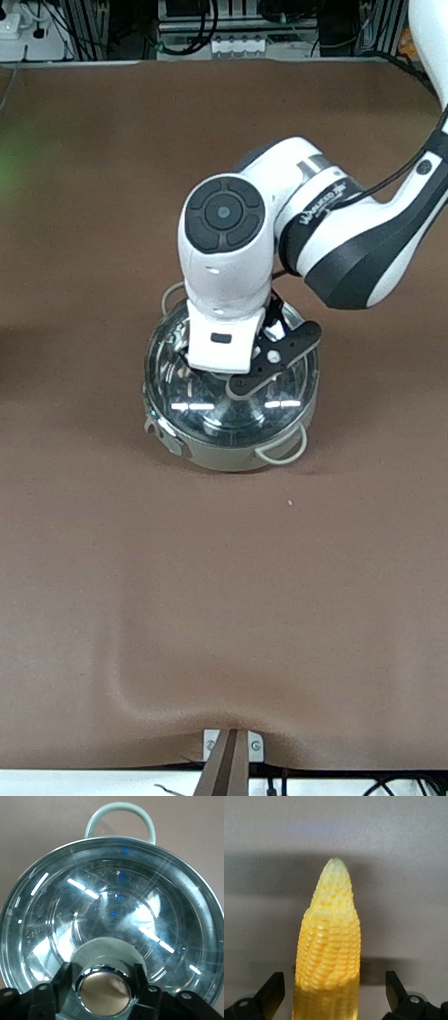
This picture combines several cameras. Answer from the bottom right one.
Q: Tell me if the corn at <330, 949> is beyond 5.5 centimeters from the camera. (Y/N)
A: Y
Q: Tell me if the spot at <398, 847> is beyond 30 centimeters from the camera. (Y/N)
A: N
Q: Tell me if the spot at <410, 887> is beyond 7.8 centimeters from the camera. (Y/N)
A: Y
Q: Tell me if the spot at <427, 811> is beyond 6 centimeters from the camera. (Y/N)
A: Y
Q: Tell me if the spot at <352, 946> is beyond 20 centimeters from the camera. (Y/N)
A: N
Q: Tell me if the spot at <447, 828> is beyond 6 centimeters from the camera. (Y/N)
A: Y
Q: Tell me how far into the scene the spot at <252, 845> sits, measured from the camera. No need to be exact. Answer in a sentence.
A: Measured from the camera, the spot at <252, 845> is 13 centimeters away.
